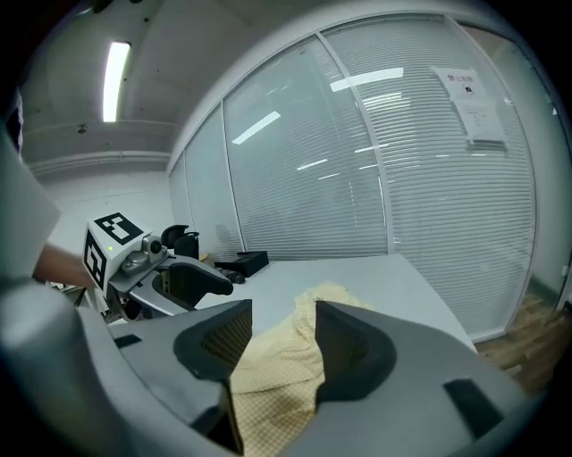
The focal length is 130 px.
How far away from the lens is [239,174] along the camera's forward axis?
1.034 metres

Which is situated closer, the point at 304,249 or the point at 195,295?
the point at 195,295

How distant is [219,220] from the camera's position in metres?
1.290

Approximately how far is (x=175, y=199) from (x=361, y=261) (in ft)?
9.270

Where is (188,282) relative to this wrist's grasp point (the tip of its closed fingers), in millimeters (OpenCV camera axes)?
(-140, 24, 64)

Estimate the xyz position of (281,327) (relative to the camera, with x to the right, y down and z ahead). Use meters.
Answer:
(-0.009, 0.219, 0.270)

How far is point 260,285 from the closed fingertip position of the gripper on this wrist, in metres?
0.466

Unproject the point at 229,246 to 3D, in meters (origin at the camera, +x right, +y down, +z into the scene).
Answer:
(-0.563, 0.155, 1.281)

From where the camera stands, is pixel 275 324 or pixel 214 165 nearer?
pixel 275 324

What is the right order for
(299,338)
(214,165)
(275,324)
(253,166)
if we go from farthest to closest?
1. (214,165)
2. (253,166)
3. (275,324)
4. (299,338)

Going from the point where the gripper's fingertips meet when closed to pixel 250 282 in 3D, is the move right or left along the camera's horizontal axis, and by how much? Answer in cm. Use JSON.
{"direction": "left", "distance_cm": 14.8}

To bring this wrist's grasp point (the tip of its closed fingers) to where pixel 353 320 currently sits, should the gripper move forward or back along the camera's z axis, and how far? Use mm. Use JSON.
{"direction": "back", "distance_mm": 39}

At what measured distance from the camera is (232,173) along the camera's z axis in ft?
3.520

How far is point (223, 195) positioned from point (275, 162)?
0.632 m

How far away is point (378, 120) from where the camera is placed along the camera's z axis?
48.1cm

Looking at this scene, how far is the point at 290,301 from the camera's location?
0.386 m

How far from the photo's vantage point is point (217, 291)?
7.09 inches

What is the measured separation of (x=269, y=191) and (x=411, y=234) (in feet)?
2.854

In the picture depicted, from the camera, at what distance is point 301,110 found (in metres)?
0.666

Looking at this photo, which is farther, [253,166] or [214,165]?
[214,165]

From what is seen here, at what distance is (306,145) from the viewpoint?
2.327ft

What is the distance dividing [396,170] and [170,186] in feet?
10.788

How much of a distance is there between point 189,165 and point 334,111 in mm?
1854

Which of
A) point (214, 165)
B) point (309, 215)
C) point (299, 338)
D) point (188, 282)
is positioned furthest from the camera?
point (214, 165)

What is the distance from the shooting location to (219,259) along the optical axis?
4.732ft

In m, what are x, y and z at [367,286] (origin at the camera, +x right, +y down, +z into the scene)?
(0.253, 0.170, 0.365)

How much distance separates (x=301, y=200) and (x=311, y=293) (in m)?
0.561
